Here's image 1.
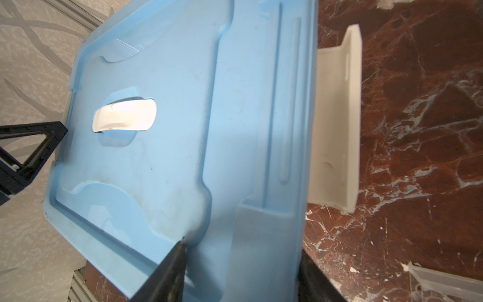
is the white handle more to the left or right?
left
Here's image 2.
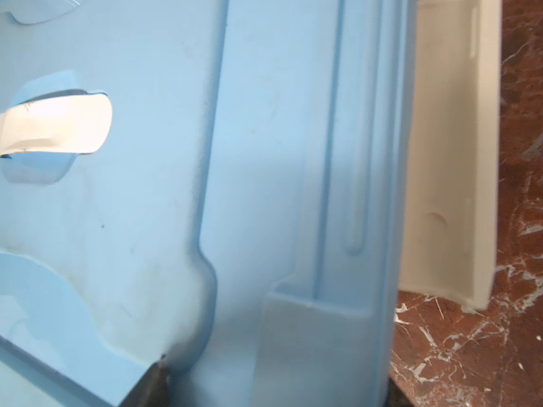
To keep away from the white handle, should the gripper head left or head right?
right
